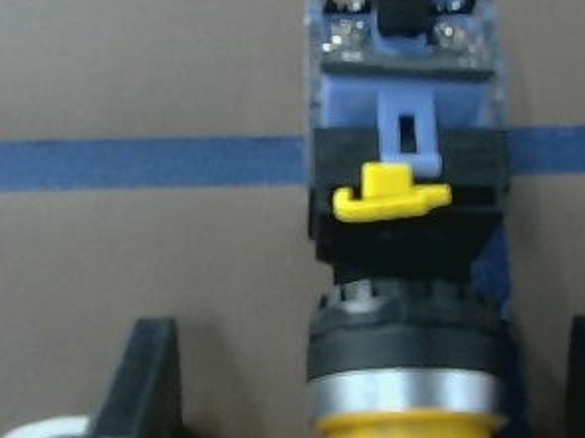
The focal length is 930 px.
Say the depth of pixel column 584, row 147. Approx. 6.8 inches
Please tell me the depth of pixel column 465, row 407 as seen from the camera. Approx. 5.0 inches
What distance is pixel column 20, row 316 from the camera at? Approx. 6.3 inches
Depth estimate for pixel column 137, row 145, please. Approx. 6.8 inches
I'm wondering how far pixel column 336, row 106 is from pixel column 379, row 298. Approx. 1.1 inches
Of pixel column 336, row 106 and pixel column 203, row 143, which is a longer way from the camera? Pixel column 203, row 143
